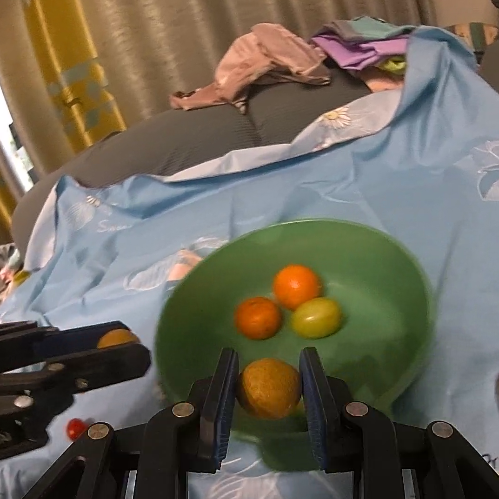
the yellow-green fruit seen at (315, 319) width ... 5 cm
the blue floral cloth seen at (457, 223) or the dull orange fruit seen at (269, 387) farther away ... the blue floral cloth
